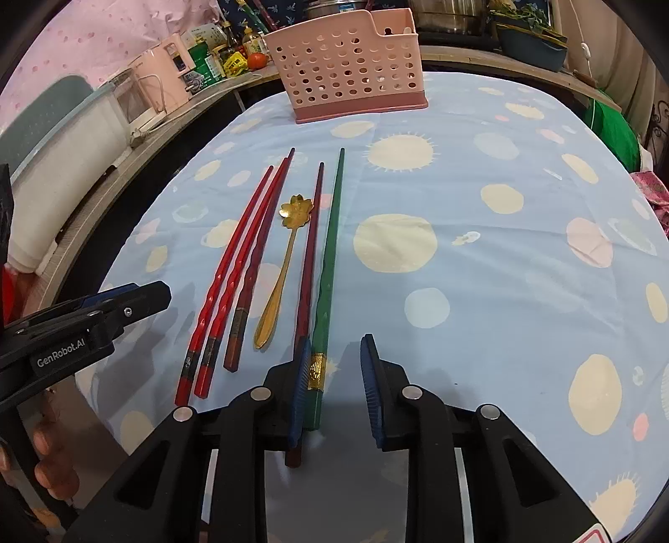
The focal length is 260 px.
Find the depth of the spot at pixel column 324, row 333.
0.137 m.
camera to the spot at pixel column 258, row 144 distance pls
0.304 m.
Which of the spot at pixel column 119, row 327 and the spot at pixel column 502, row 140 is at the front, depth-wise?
The spot at pixel column 119, row 327.
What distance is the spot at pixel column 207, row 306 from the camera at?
0.169 m.
